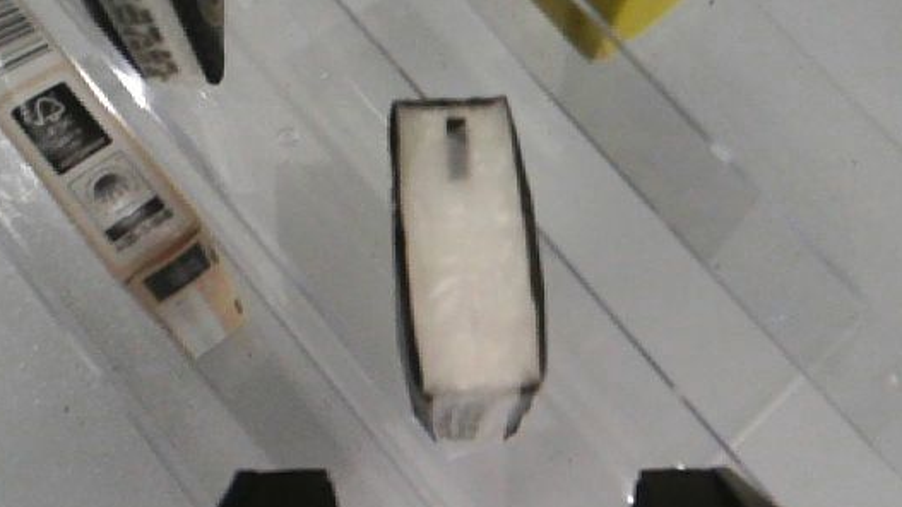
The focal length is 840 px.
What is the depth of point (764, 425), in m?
0.309
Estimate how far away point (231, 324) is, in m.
0.285
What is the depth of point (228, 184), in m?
0.305
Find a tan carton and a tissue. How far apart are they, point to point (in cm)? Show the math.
Tan carton: at (86, 139), depth ≈ 21.3 cm
Tissue: at (468, 269), depth ≈ 15.1 cm
Difference in the image plane ≈ 10.2 cm
Depth difference = 21.3 - 15.1 = 6.2 cm
Distance = √(difference in the image plane² + depth difference²) = √(10.2² + 6.2²) = 11.9 cm
